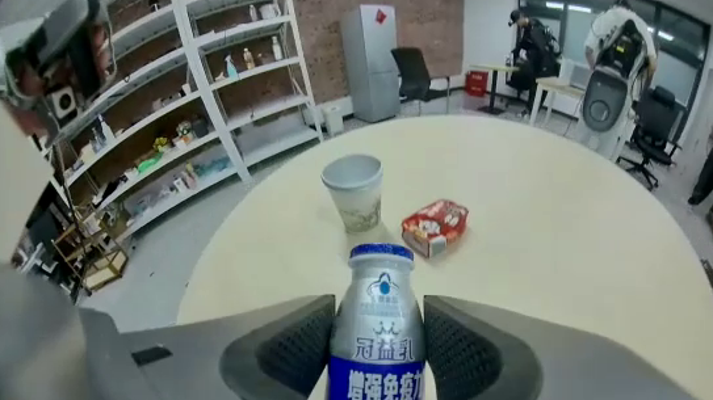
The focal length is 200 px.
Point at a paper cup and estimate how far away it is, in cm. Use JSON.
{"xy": [355, 189], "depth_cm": 24.0}
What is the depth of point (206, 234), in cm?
142.5
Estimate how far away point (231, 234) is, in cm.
30.6
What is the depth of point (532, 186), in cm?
31.8
